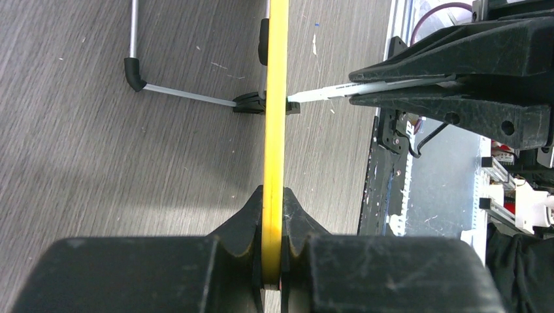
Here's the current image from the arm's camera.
The distance between the lens and the spot at pixel x=431, y=200 is 22.1 inches.
The distance between the lens and the spot at pixel x=234, y=286 is 1.8 inches.
The distance between the lens and the spot at pixel x=500, y=166 is 30.4 inches.
The distance between the lens and the spot at pixel x=129, y=137 is 8.8 inches.
